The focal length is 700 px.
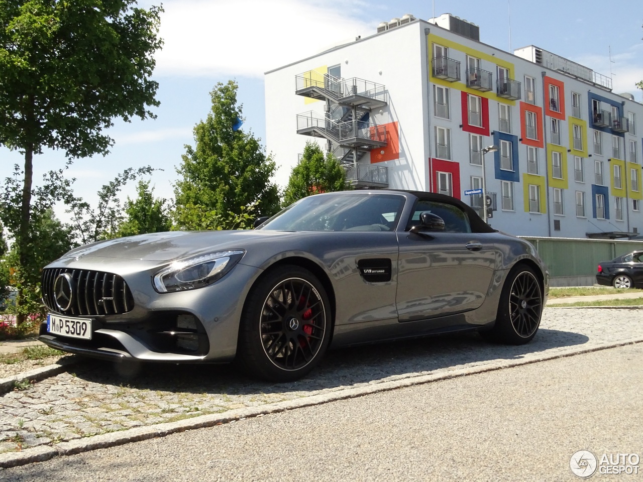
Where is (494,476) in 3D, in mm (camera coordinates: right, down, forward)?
(726, 993, 2936)

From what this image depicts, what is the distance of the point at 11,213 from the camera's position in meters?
8.17

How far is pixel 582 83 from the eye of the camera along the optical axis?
52.9 m

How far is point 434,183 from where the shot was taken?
130 feet

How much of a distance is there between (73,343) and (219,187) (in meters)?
29.5

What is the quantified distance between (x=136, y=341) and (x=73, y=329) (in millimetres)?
602

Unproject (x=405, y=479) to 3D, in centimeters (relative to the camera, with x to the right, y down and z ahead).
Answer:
(35, 99, 290)

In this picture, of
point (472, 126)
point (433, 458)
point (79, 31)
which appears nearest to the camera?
point (433, 458)

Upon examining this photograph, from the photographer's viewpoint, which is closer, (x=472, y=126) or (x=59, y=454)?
(x=59, y=454)

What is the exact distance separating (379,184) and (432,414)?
37062mm

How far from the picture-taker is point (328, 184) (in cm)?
3888

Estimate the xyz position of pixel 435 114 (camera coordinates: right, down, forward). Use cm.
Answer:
(655, -728, 4016)

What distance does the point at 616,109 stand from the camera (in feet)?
188

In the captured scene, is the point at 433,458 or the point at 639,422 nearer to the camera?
the point at 433,458

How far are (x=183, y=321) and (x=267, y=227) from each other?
1.87 m

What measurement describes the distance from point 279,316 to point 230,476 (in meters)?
1.86

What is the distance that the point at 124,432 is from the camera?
3.51 metres

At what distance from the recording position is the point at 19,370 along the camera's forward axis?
16.6 ft

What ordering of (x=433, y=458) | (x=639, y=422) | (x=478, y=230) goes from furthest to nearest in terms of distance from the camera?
(x=478, y=230), (x=639, y=422), (x=433, y=458)

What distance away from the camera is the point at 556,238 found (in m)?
29.7

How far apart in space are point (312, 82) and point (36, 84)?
119 feet

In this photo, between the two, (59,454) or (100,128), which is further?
(100,128)

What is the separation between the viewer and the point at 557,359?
609 centimetres
